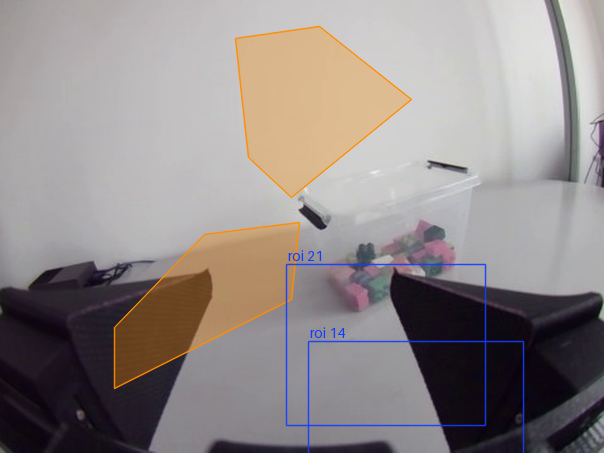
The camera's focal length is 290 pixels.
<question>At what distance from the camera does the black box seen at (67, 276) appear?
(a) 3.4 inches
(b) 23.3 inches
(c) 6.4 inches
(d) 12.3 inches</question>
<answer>(b)</answer>
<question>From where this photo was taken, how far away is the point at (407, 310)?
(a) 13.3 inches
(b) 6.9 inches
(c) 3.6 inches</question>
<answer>(c)</answer>
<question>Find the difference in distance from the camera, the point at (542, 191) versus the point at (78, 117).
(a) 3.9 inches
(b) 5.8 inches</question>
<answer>(a)</answer>
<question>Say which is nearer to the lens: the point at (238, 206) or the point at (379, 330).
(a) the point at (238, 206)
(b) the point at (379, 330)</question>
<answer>(b)</answer>
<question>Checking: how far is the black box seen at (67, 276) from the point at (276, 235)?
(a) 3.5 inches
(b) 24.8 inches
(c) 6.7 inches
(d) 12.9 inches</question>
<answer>(b)</answer>
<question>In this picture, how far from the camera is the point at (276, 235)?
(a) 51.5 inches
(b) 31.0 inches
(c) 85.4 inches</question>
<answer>(b)</answer>
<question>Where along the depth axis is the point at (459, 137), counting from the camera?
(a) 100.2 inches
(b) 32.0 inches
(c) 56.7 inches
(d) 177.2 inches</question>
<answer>(b)</answer>
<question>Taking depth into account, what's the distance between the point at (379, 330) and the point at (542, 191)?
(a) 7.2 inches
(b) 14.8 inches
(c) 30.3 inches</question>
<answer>(c)</answer>
